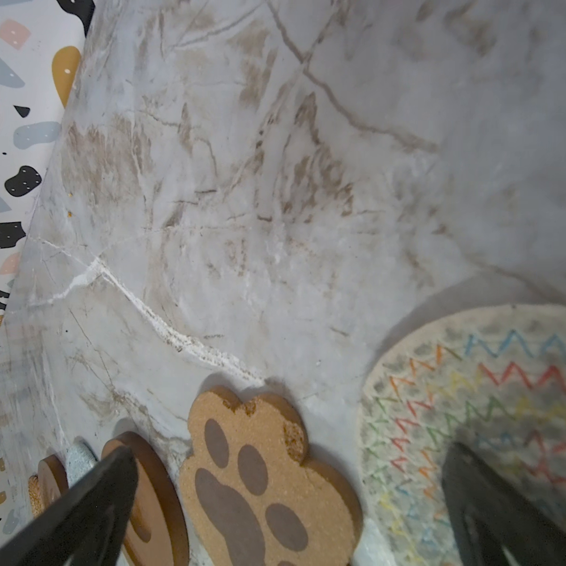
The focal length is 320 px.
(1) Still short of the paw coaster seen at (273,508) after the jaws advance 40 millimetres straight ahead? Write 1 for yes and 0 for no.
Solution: 0
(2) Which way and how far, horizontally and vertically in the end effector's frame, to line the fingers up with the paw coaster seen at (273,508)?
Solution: left by 6 millimetres, down by 66 millimetres
